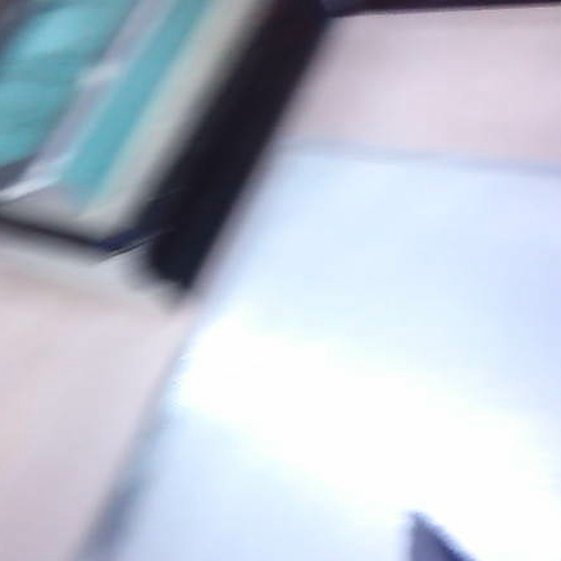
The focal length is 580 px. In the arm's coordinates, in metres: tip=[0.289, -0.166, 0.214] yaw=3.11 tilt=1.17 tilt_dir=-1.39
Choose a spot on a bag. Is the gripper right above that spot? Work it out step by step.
Bag: pixel (388, 374)
Spot straight below the gripper: below the image
Offset right in the image ≈ 0.007 m
Offset up in the image ≈ 0.116 m
Image right, in the arm's axes = (cos(yaw), sin(yaw)) = (cos(3.11), sin(3.11)) = (-1.000, 0.032)
Image up, in the arm's axes = (-sin(yaw), cos(yaw)) = (-0.032, -1.000)
Move = offset right × image right + offset up × image up = 0.007 × (-1.000, 0.032) + 0.116 × (-0.032, -1.000) = (-0.011, -0.116) m
Goal = tip + move = (0.289, -0.166) + (-0.011, -0.116) = (0.278, -0.282) m
Distance to move = √((-0.011)² + (-0.116)²) = 0.117 m
Lined up (within 0.02 m)? 0.117 ≥ 0.02, so no
